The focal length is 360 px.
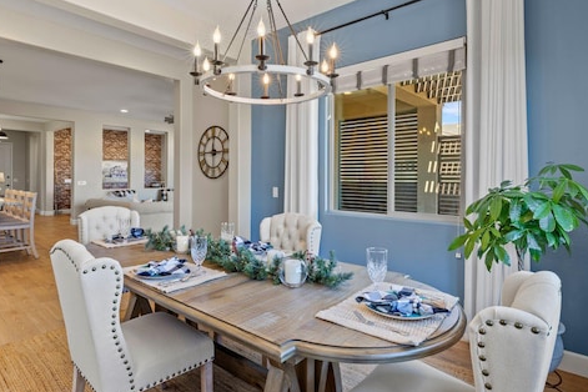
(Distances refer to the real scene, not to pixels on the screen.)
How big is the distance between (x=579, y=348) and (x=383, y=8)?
299 centimetres

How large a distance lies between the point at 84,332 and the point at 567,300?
286 cm

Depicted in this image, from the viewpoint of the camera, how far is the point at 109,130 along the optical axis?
34.5 ft

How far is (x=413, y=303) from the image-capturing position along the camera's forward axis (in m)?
1.44

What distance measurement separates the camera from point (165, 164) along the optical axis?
1181 cm

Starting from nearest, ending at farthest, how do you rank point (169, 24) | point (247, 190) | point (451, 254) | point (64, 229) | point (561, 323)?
point (561, 323), point (451, 254), point (169, 24), point (247, 190), point (64, 229)

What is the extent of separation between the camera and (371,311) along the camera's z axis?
4.76 ft

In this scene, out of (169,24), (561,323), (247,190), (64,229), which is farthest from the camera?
(64,229)

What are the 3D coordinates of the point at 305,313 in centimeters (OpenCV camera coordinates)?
(4, 46, 143)

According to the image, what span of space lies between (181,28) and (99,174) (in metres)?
7.02

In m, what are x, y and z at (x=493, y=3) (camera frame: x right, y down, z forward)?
(1.39, -1.35, 2.53)

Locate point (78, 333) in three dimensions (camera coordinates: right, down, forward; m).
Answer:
(-0.93, 0.59, 1.54)

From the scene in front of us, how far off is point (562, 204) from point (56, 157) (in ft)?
39.5

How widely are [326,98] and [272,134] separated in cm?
78

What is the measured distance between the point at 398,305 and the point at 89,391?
6.25 ft

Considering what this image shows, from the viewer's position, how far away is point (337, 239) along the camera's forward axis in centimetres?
359

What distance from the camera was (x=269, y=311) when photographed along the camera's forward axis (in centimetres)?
145

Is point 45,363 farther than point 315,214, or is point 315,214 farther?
point 315,214

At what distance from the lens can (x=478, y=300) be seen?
8.63ft

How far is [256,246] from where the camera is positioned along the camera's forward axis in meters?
2.37

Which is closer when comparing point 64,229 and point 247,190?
point 247,190

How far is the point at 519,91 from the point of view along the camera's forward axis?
2462mm

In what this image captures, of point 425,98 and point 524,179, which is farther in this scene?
point 425,98
